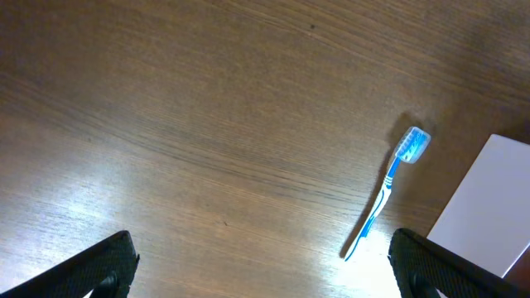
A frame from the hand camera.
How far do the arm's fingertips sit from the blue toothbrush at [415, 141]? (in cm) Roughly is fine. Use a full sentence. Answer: From the end effector fingertips to the blue toothbrush at [415, 141] it is 24 cm.
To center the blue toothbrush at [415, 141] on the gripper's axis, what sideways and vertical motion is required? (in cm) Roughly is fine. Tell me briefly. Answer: Move the gripper 16 cm right and 4 cm down.
